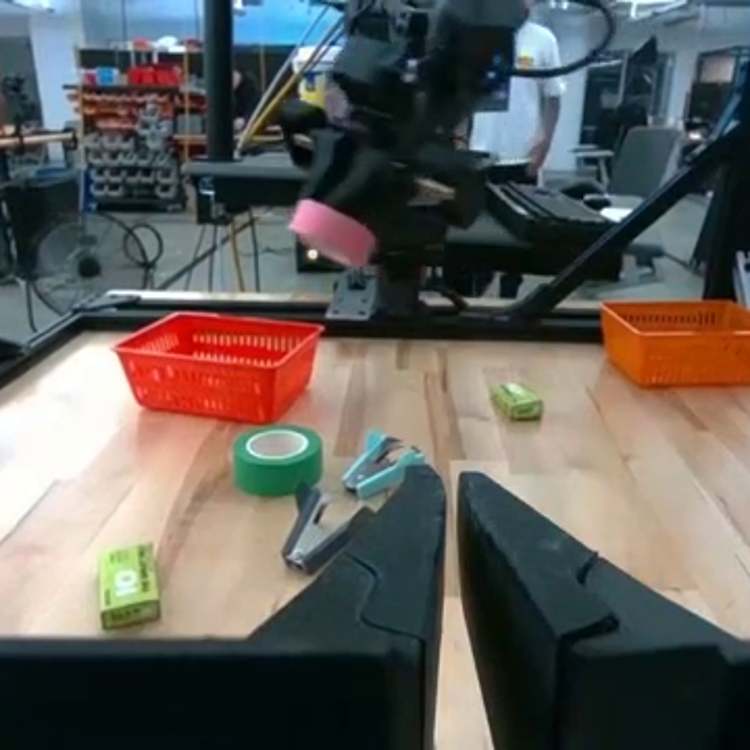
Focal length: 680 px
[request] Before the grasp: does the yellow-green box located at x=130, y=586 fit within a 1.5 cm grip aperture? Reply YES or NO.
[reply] NO
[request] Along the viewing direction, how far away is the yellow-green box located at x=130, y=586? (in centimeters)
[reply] 34.1
